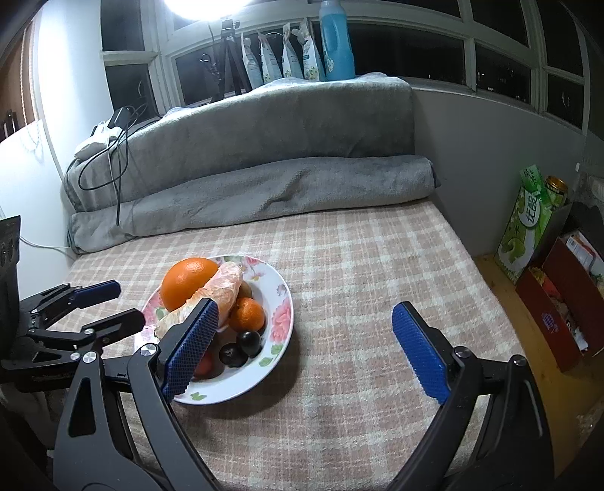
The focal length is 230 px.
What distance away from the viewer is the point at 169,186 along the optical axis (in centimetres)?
39.4

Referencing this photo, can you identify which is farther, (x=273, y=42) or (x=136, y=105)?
(x=136, y=105)

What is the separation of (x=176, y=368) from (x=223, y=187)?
34.3 cm

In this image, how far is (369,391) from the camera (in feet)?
0.514

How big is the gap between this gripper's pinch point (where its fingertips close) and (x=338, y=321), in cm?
10.4

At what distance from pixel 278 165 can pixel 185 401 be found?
1.119ft

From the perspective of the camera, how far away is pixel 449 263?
0.247 metres

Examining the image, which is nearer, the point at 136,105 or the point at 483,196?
the point at 483,196

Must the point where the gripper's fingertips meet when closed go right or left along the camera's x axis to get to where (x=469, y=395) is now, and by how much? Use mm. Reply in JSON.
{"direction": "right", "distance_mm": 50}

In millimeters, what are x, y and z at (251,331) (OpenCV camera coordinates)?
(-45, 80, 186)

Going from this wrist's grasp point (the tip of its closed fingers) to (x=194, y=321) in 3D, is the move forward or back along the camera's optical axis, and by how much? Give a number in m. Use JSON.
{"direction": "back", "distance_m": 0.041}

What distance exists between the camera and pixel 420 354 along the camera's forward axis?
77 mm

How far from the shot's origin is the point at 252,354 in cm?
17.9

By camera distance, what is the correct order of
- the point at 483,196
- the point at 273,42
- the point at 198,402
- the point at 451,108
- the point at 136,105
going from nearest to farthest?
1. the point at 198,402
2. the point at 451,108
3. the point at 483,196
4. the point at 273,42
5. the point at 136,105

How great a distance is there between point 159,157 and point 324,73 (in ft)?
1.719

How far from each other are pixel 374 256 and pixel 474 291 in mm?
133

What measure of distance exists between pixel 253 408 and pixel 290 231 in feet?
0.801

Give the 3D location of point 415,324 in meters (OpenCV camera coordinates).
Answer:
(0.048, 0.037, 0.088)

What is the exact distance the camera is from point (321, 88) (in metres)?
0.302

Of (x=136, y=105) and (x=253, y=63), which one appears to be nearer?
(x=253, y=63)

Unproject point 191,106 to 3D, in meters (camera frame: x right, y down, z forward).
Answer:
(-0.555, -0.655, 0.926)

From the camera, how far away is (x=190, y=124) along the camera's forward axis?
1.065ft

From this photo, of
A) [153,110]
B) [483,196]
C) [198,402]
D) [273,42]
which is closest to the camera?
[198,402]

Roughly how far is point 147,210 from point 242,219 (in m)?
0.197

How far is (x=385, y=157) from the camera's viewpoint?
0.358 meters

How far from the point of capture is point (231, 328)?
202 millimetres

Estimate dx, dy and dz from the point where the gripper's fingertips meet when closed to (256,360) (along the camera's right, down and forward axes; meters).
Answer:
(-0.041, 0.066, 0.046)
